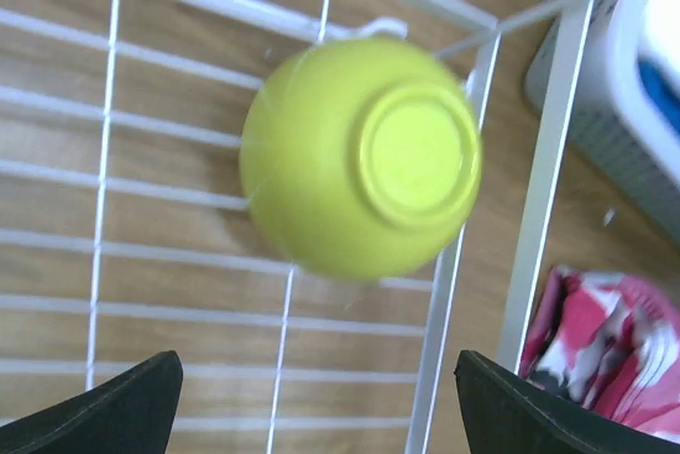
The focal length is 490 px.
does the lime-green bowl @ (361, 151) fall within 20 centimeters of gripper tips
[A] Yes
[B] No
A
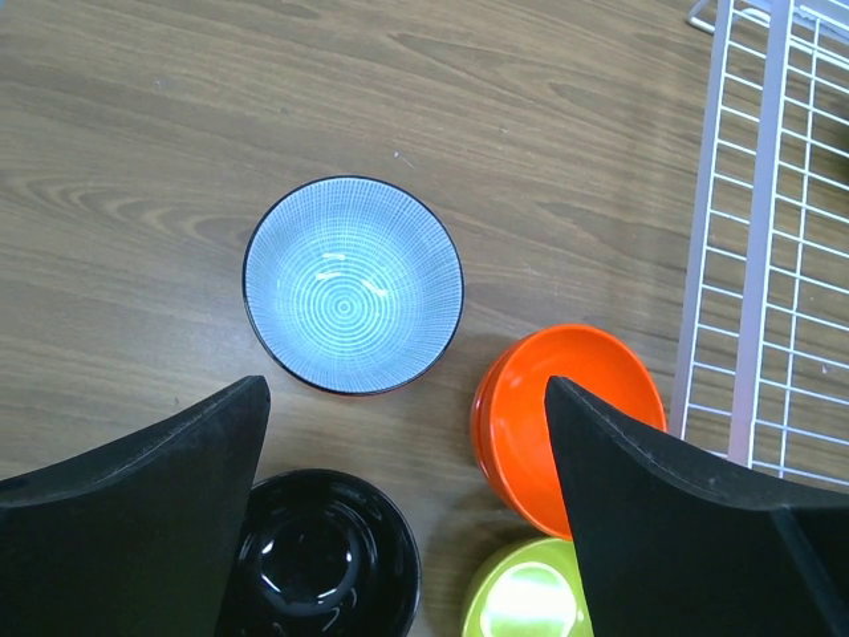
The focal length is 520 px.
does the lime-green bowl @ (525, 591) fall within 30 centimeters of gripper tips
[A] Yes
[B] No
A
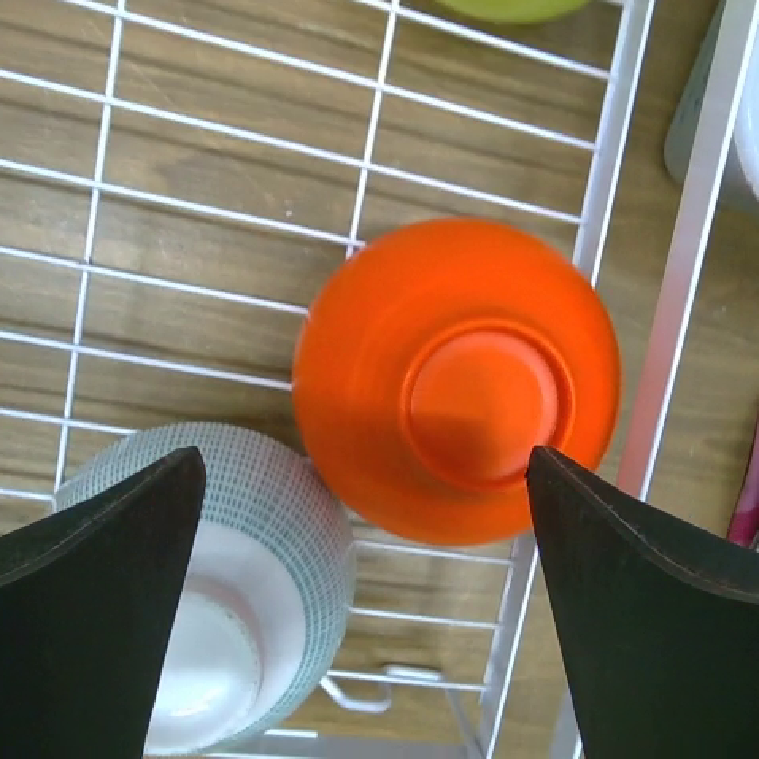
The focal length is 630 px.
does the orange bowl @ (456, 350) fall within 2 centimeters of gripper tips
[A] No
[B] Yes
A
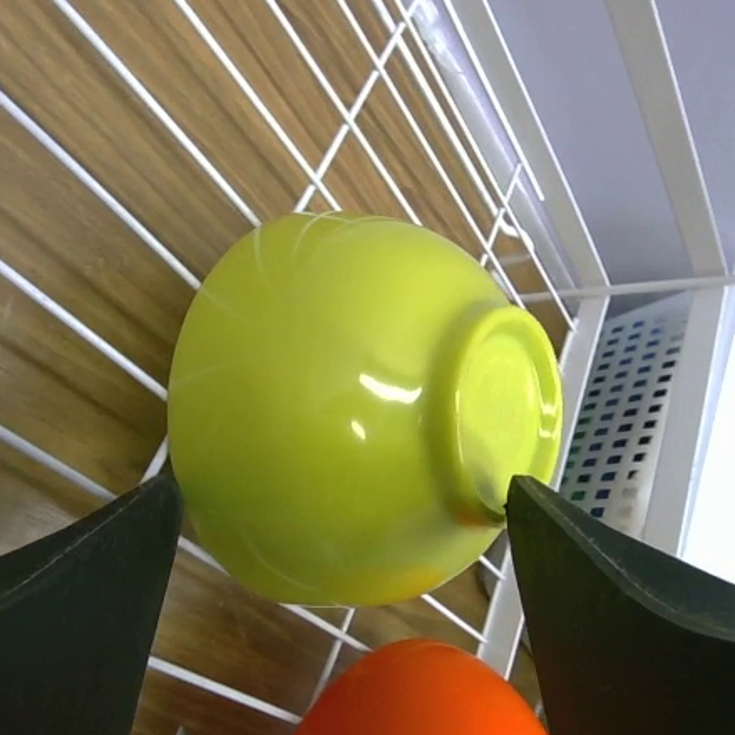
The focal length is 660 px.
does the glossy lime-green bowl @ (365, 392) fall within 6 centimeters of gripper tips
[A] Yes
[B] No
A
